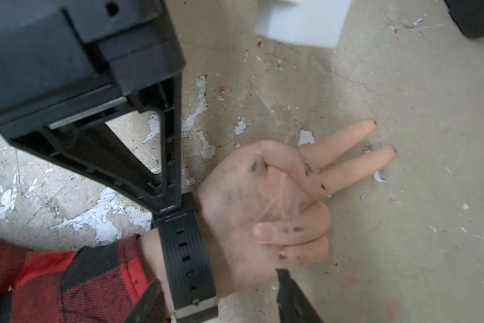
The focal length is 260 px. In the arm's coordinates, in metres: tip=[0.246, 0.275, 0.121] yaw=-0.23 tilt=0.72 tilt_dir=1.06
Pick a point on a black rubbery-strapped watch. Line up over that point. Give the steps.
Black rubbery-strapped watch: at (182, 240)
Going straight down, the gripper lands at: (205, 273)
Error right in the image ≈ -0.011 m
Error up in the image ≈ 0.014 m
Image right, in the arm's axes = (cos(yaw), sin(yaw)) = (cos(-0.23), sin(-0.23)) = (0.974, -0.228)
Image up, in the arm's axes = (-sin(yaw), cos(yaw)) = (0.228, 0.974)
Move = error right * image right + error up * image up = -0.011 * (0.974, -0.228) + 0.014 * (0.228, 0.974) = (-0.008, 0.016) m
Goal = tip + move = (0.246, 0.275) + (-0.008, 0.016) = (0.238, 0.291) m
Distance to move = sqrt((-0.008)^2 + 0.016^2) = 0.018 m
Lined up to begin with (within 0.02 m)? 0.018 < 0.02, so yes
